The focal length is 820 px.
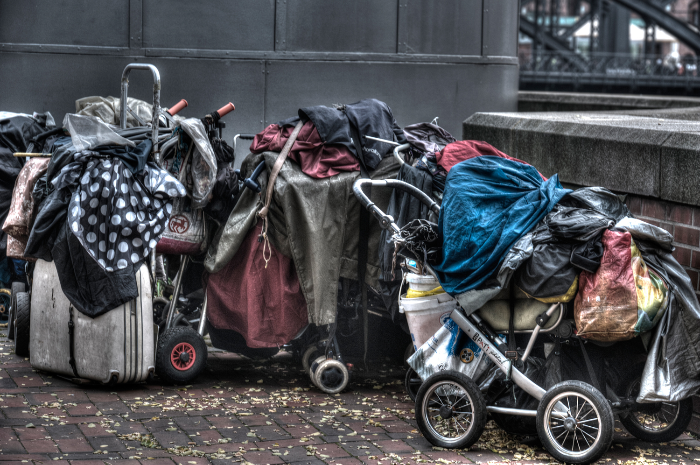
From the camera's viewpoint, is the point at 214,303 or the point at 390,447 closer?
the point at 390,447

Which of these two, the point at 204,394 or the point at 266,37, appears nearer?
the point at 204,394

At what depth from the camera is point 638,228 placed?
4156mm

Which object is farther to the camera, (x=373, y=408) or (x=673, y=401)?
(x=373, y=408)

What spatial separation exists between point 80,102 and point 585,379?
4421mm

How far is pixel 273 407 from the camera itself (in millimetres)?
5066

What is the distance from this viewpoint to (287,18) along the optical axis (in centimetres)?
780

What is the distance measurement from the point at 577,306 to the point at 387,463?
124cm

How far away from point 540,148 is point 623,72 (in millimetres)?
28734

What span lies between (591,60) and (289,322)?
32.8 meters

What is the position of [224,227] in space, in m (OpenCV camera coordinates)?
(-0.83, -0.03, 5.43)

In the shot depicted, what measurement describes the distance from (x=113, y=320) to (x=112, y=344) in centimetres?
15

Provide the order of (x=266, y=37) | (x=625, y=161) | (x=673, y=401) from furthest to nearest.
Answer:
(x=266, y=37)
(x=625, y=161)
(x=673, y=401)

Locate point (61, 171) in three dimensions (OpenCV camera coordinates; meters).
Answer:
(-1.78, -0.38, 5.07)

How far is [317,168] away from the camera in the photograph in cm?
527

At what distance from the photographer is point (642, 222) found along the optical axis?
4.22 metres

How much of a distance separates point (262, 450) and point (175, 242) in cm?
170

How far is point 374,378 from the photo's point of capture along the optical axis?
5.83 metres

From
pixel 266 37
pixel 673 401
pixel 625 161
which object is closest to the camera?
pixel 673 401

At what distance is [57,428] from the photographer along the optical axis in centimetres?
455

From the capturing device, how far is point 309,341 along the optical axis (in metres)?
5.75

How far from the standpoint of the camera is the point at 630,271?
399cm

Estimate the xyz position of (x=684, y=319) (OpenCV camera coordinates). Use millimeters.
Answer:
(1660, 430, 4066)
